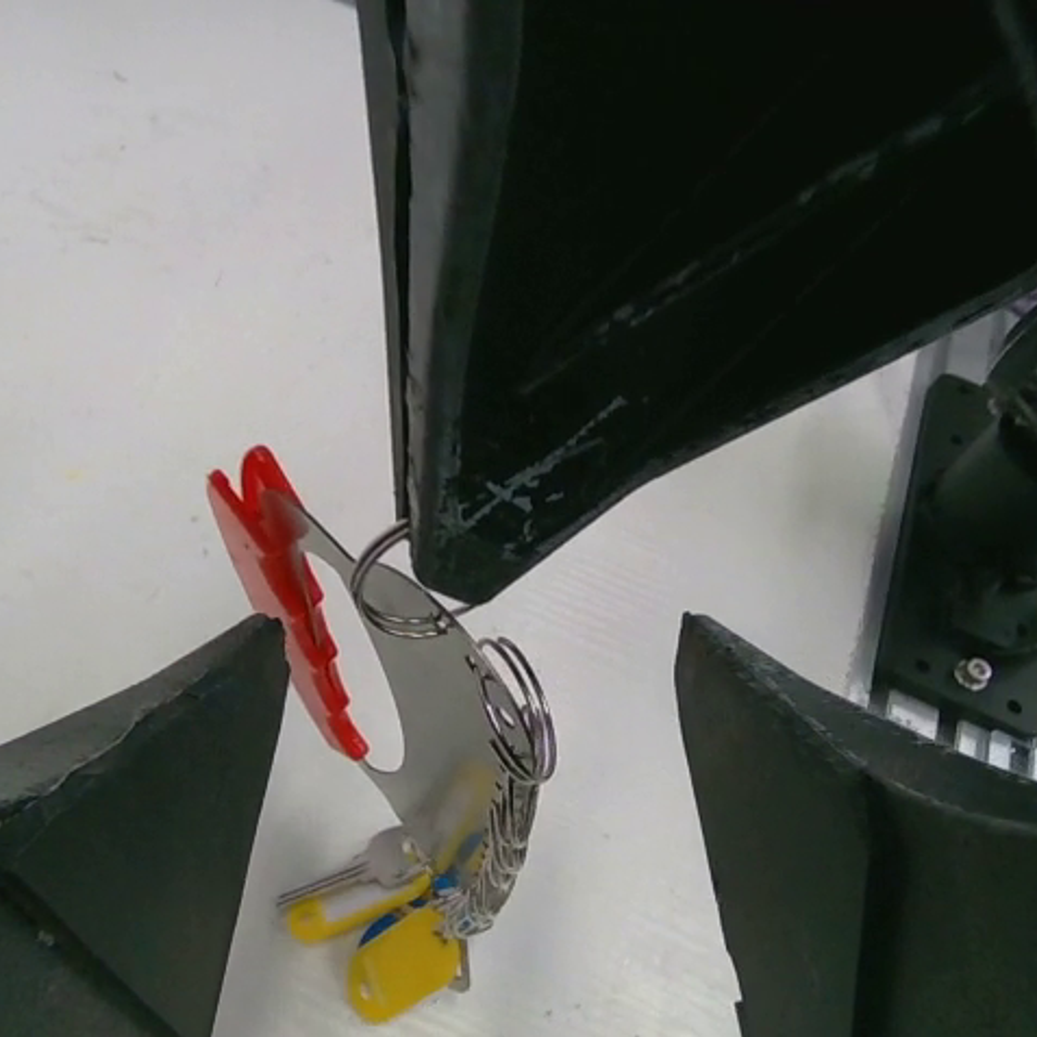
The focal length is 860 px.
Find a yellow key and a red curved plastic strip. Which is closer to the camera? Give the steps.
Yellow key: at (407, 961), depth ≈ 25.9 cm
Red curved plastic strip: at (257, 533), depth ≈ 17.1 cm
Depths: 17.1 < 25.9
Closer to the camera: red curved plastic strip
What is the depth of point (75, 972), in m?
0.076
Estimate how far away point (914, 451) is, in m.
0.425
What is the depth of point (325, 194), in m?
0.478
